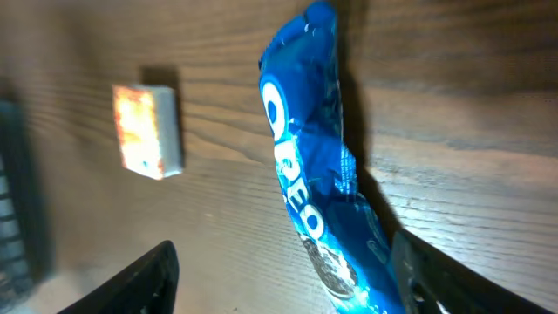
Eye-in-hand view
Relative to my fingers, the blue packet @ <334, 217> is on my right.
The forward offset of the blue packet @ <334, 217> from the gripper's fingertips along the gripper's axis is 49 millimeters.
